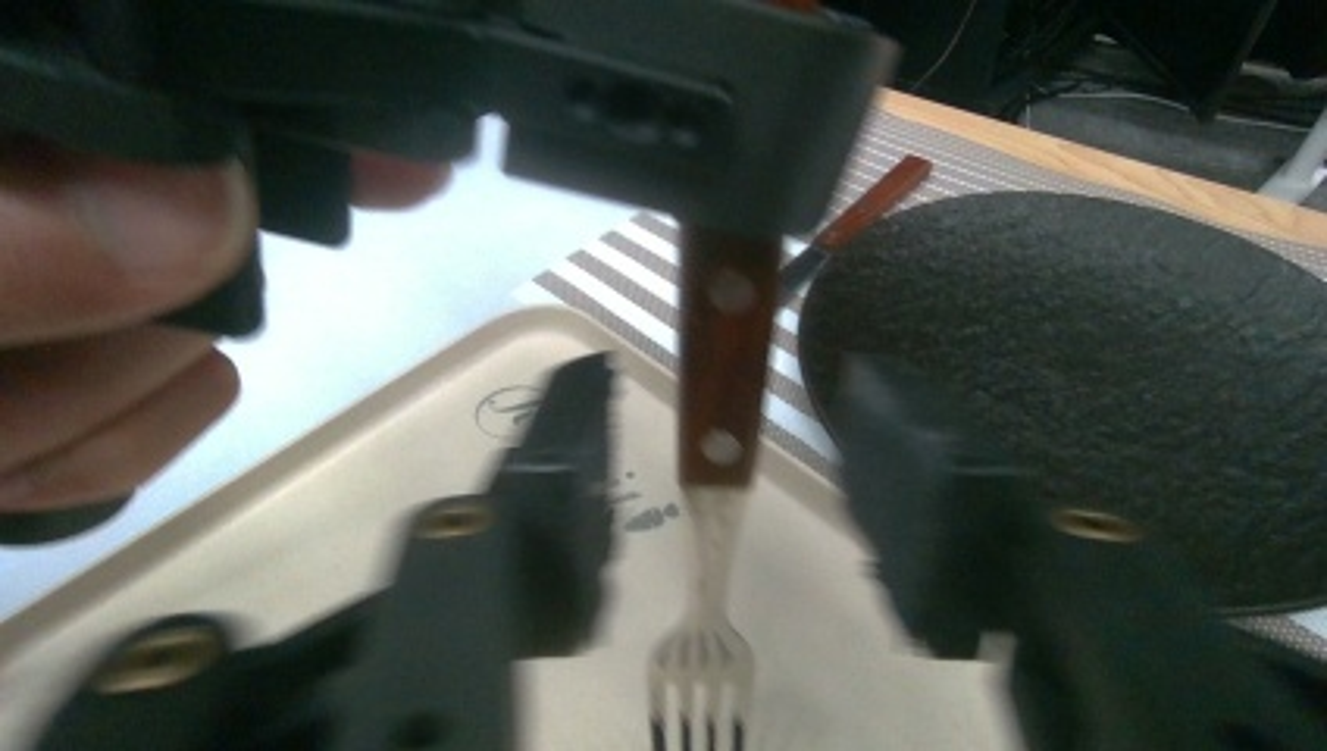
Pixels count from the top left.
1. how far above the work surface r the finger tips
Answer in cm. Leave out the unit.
13.4
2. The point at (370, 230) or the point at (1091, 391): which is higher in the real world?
point at (1091, 391)
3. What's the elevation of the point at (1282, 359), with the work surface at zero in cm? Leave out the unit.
3.2
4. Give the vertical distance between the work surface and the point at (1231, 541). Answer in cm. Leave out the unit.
2.9
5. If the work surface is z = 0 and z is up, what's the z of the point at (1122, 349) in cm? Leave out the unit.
2.4
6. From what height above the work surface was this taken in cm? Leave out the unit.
21.9
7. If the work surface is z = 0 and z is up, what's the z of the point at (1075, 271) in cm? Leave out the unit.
2.8
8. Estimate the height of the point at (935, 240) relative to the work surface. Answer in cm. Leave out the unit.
3.0
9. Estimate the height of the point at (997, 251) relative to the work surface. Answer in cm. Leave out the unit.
2.8
